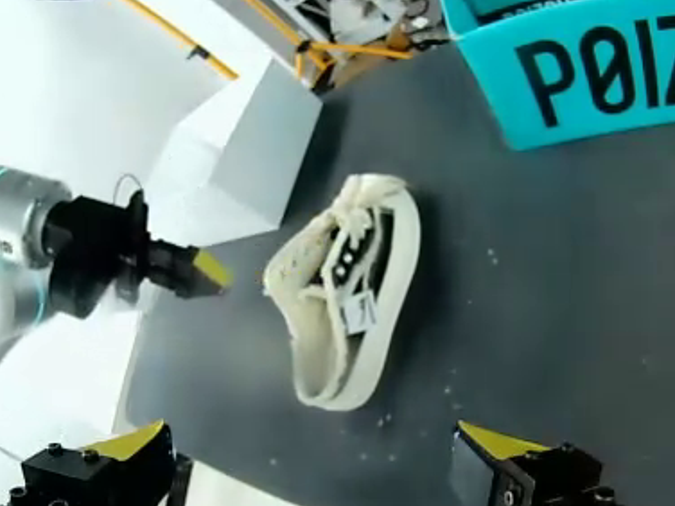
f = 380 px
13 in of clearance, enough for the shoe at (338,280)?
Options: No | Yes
Yes
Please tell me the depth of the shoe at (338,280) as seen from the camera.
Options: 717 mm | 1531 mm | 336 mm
336 mm
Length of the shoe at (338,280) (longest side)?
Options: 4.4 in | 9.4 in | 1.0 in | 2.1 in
9.4 in
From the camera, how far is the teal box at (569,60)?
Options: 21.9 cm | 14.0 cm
21.9 cm
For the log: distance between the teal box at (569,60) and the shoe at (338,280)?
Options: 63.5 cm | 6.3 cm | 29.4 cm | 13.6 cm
29.4 cm
